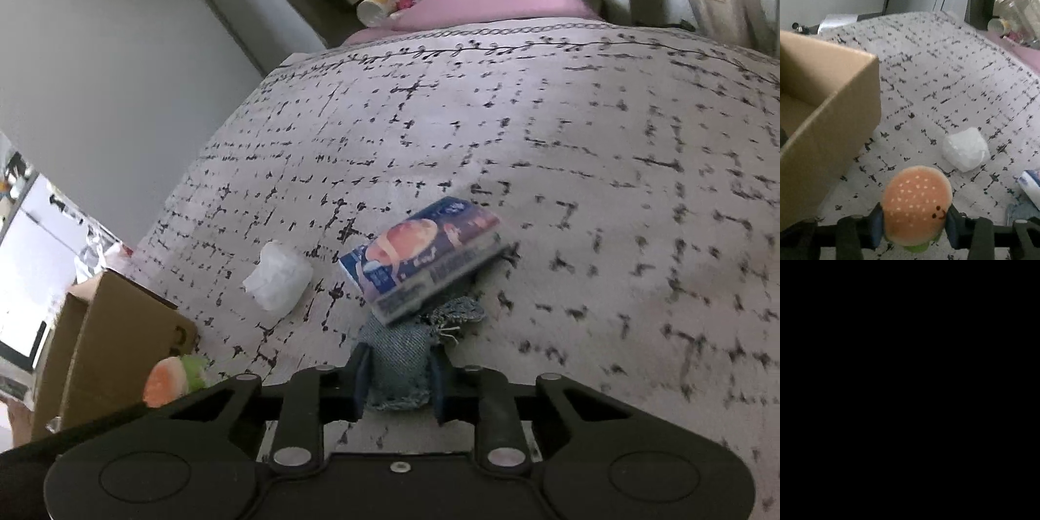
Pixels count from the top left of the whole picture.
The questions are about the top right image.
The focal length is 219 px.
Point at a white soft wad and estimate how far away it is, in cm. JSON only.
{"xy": [965, 149], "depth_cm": 21.6}
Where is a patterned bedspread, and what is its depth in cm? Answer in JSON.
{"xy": [962, 77], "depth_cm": 31.5}
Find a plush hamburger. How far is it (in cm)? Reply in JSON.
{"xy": [917, 203], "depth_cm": 12.0}
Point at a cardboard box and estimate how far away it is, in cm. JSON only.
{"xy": [847, 100], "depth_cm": 14.0}
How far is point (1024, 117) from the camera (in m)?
0.296
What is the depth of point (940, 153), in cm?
23.4
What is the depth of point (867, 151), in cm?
21.8
